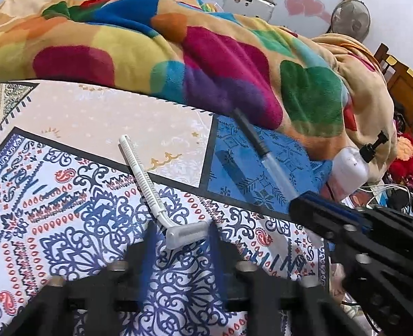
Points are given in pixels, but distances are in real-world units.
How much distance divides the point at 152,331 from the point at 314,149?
33.1 cm

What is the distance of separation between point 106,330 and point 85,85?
238 mm

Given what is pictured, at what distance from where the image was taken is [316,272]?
15.1 centimetres

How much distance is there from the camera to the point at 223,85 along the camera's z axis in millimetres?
267

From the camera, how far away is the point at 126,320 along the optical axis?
92 millimetres

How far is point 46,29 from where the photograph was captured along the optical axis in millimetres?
197

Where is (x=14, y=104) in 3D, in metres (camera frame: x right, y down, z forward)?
(-0.217, -0.077, 0.155)

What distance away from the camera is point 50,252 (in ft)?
0.323

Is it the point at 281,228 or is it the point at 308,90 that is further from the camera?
the point at 308,90

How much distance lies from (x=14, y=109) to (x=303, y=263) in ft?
1.082

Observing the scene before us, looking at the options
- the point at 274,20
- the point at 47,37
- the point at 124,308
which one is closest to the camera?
the point at 124,308

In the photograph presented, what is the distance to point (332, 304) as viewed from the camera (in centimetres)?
5.4

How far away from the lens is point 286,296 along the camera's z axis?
0.065 meters

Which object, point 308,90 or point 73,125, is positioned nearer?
point 73,125

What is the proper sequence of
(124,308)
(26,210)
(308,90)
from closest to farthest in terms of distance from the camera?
1. (124,308)
2. (26,210)
3. (308,90)

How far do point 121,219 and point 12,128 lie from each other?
0.152 metres

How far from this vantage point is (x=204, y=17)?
275 mm

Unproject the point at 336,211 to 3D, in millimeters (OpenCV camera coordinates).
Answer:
(82, 26, 111)

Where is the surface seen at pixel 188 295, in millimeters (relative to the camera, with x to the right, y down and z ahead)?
(-9, 81, 115)

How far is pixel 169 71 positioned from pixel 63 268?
0.836 feet

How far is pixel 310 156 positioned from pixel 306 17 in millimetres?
2001

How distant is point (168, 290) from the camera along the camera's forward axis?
0.113m

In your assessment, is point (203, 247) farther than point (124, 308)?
Yes
